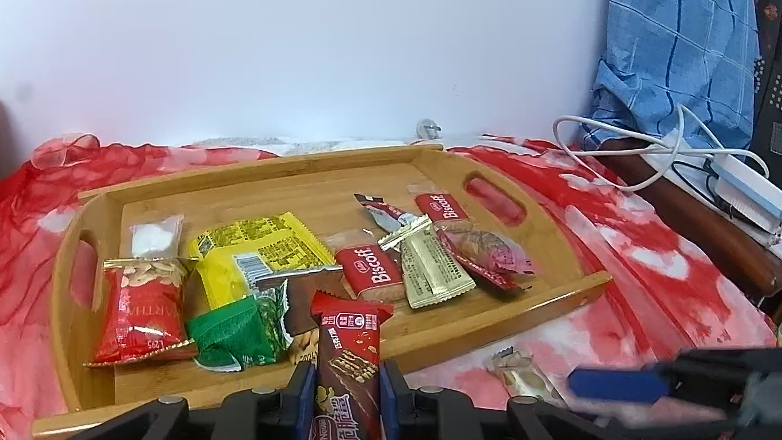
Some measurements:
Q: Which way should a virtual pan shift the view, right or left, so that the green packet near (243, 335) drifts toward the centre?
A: Left
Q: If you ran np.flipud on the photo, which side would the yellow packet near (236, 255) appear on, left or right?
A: Left
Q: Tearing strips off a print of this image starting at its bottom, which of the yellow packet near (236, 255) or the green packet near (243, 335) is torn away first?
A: The green packet
